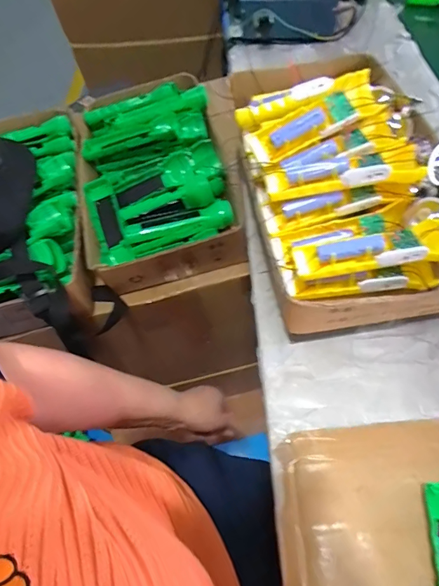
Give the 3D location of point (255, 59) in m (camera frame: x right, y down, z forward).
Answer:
(0.071, -0.445, 0.767)

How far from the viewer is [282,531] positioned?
315mm

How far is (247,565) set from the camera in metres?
0.41

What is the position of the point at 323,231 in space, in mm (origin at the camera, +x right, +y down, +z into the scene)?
(117, -68, 440)

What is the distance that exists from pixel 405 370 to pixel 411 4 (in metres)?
0.81

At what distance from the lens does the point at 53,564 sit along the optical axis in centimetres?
17.2

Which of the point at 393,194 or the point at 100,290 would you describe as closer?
the point at 393,194

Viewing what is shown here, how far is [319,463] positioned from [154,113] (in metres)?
0.59

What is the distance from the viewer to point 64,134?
72.4cm

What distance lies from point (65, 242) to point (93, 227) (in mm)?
47

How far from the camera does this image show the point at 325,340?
1.339 ft

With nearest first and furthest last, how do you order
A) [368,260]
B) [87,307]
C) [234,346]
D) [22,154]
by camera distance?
[368,260], [87,307], [22,154], [234,346]

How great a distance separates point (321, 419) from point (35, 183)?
1.770 ft

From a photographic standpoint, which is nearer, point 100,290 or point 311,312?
point 311,312

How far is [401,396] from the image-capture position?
14.55 inches

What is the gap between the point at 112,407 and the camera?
0.44 m

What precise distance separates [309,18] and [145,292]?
1.929 feet

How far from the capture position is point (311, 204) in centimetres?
43.8

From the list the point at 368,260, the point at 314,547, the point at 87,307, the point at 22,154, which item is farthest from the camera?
the point at 22,154

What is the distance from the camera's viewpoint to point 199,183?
1.997 feet

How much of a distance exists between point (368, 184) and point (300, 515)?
325 mm

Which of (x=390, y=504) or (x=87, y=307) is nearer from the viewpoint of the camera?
(x=390, y=504)

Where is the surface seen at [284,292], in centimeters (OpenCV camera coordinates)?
(6.0, 0.1, 35.7)
